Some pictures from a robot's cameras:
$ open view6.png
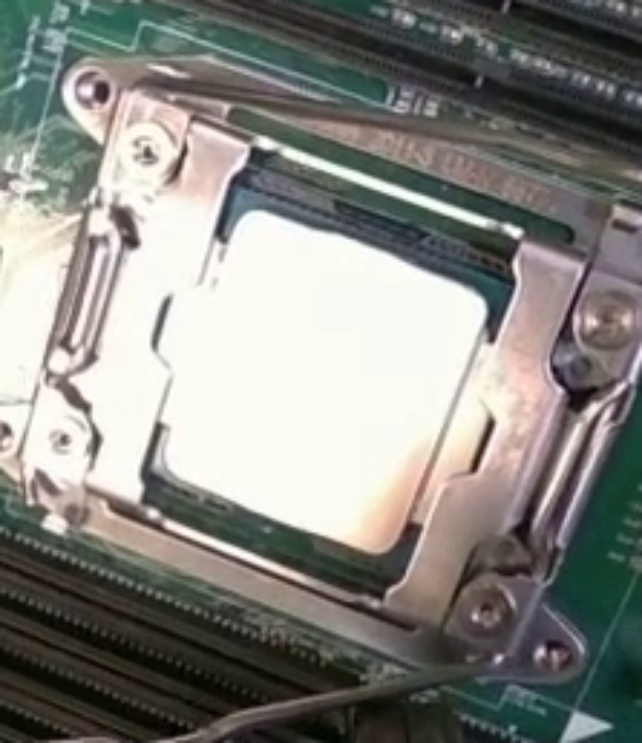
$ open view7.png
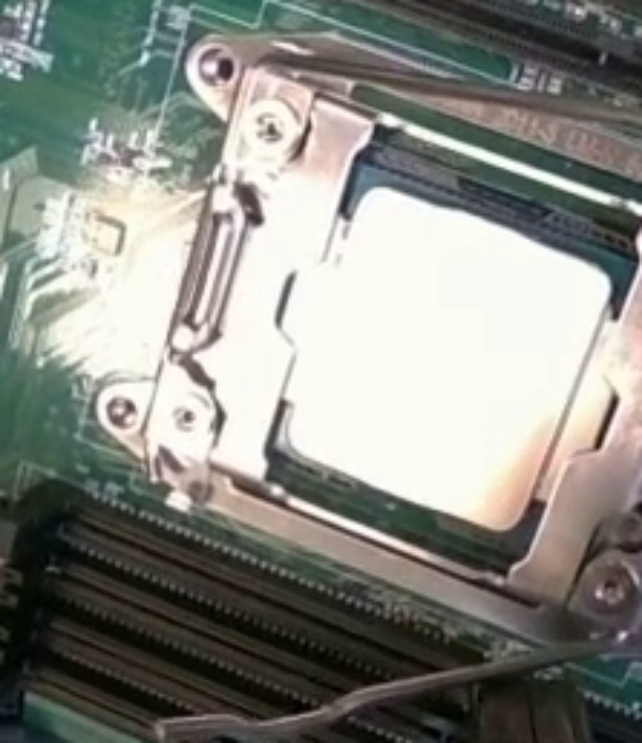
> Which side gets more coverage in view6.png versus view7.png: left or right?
right
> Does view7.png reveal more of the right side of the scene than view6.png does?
no
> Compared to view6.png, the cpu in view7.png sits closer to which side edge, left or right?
right
